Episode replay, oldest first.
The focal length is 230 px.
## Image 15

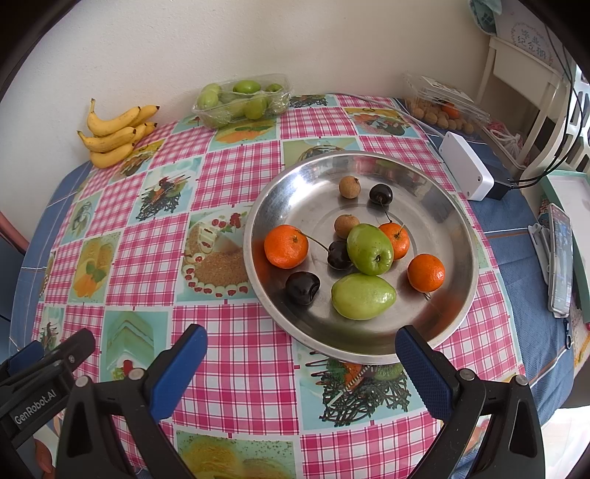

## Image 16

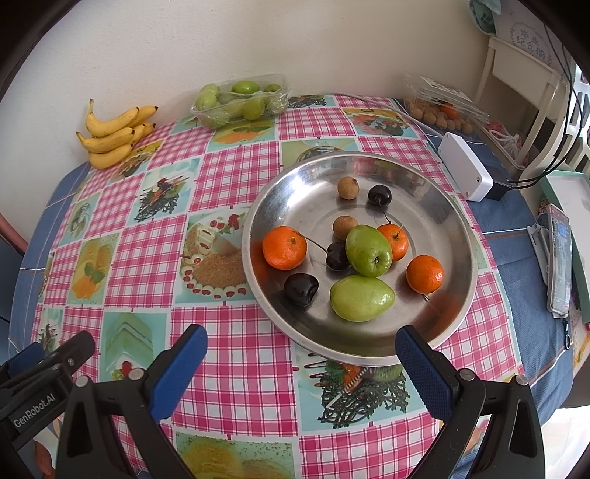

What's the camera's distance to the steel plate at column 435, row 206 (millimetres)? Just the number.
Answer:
225
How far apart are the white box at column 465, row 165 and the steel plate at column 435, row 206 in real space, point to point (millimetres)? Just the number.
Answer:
108
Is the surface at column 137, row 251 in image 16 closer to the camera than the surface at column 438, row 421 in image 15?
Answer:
nope
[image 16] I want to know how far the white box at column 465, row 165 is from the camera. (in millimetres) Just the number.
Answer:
240
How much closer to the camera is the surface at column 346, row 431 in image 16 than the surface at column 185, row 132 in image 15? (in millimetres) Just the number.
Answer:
232
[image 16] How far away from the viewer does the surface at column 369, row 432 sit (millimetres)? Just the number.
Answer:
144
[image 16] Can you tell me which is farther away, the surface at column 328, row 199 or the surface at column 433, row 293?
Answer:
surface at column 328, row 199
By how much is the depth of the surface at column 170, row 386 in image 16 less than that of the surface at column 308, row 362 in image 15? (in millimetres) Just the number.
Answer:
114
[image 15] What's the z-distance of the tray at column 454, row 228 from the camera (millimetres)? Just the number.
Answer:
207
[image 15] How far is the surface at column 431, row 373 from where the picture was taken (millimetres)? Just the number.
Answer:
66
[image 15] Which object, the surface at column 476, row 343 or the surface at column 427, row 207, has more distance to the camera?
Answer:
surface at column 427, row 207
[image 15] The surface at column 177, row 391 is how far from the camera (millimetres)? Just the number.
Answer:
68
